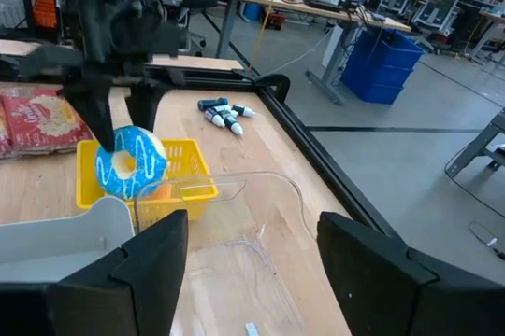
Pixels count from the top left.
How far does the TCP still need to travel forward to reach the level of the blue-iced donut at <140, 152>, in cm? 21.0 centimetres.
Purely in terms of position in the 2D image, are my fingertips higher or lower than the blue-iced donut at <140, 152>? Lower.
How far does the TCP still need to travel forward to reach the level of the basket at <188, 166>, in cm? 30.1 centimetres.
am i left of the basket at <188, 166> No.
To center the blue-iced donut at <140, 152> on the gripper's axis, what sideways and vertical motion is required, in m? 0.097 metres to the left, 0.040 metres down.
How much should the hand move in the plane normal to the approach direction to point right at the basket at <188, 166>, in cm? 5.8 centimetres to the left, 8.9 centimetres down.
